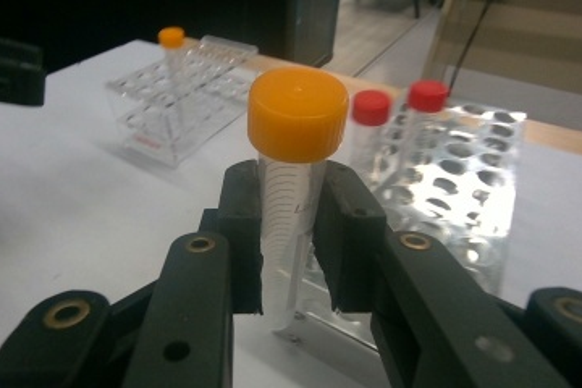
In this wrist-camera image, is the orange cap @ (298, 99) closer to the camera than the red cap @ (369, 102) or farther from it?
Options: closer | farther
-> closer
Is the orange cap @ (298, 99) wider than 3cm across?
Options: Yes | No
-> No
